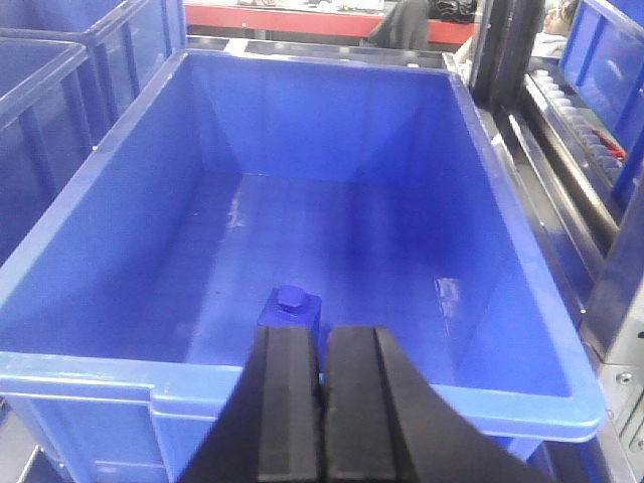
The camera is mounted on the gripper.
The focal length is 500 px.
pixel of the deep blue bin = <302, 226>
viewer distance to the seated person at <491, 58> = not found
